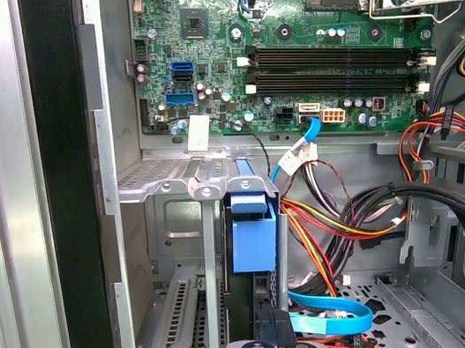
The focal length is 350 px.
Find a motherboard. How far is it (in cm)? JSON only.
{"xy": [262, 54], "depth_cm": 27.8}
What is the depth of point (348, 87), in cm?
28.9
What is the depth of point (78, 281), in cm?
15.0
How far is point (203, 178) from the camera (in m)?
0.178
